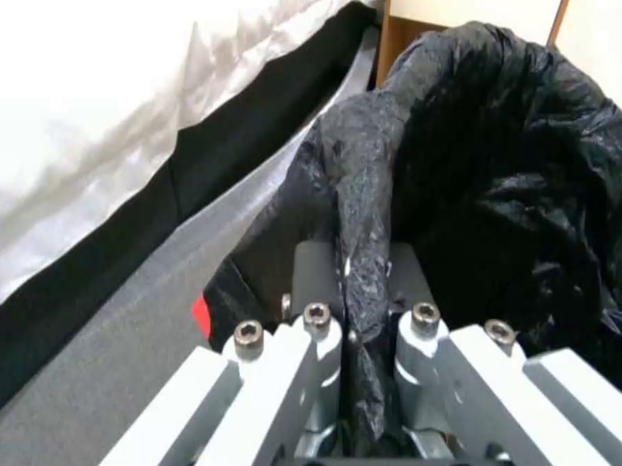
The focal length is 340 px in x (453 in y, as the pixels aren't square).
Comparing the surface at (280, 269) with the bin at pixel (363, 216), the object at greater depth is the surface at (280, 269).
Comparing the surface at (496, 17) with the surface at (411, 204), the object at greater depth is the surface at (496, 17).
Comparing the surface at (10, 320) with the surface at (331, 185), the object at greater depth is the surface at (10, 320).
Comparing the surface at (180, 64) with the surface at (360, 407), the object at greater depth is the surface at (180, 64).
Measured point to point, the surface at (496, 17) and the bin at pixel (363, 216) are 85.0 cm apart.
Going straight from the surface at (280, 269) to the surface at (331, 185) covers 4.6 cm.
